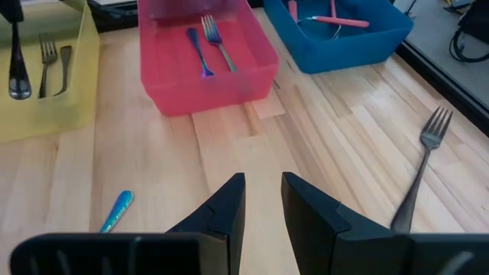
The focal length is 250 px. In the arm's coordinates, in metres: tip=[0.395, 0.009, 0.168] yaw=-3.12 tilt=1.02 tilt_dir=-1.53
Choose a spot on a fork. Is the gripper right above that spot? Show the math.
Fork: at (433, 132)
Where the gripper would land: (256, 263)
Gap right in the image: about 0.254 m
Gap up in the image: about 0.167 m
Image right, in the arm's axes = (cos(yaw), sin(yaw)) = (cos(-3.12), sin(-3.12)) = (-1.000, -0.022)
Image up, in the arm's axes = (-sin(yaw), cos(yaw)) = (0.022, -1.000)
Move = gap right * image right + gap up * image up = 0.254 * (-1.000, -0.022) + 0.167 * (0.022, -1.000) = (-0.250, -0.173) m
Goal = tip + move = (0.395, 0.009) + (-0.250, -0.173) = (0.145, -0.164) m
Distance to move = sqrt((-0.250)^2 + (-0.173)^2) = 0.304 m
Lined up (within 0.02 m)? 0.304 >= 0.02, so no
